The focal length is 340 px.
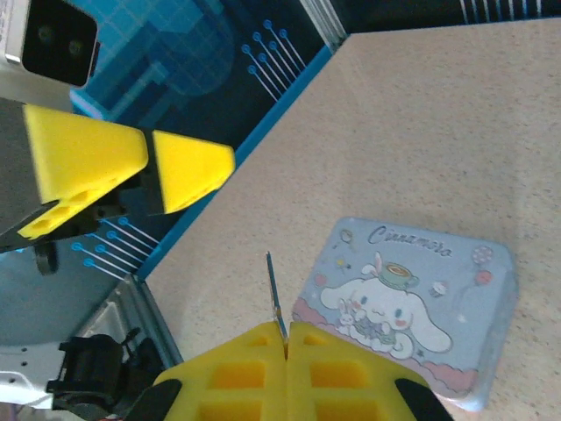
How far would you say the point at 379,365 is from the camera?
68 millimetres

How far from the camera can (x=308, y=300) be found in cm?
35.4

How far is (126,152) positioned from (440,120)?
0.466 metres

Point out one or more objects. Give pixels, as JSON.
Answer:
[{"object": "key", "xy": [274, 294]}]

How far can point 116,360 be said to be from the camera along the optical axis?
0.440m

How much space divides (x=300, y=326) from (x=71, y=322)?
80.7cm

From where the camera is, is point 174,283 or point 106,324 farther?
point 106,324

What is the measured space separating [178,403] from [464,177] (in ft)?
1.425

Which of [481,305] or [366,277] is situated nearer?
[481,305]

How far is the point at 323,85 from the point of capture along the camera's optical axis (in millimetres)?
721

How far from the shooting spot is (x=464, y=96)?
1.585 feet

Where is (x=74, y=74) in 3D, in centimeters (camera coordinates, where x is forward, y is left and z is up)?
(19.8, 12.1, 8.1)

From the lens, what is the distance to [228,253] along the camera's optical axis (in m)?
0.593

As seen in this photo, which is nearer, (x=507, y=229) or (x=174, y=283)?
(x=507, y=229)

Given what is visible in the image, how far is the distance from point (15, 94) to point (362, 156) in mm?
445

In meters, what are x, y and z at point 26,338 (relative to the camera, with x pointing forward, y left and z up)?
(0.682, 0.513, -0.249)

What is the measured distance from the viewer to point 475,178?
0.404 metres

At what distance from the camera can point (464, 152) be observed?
17.02 inches
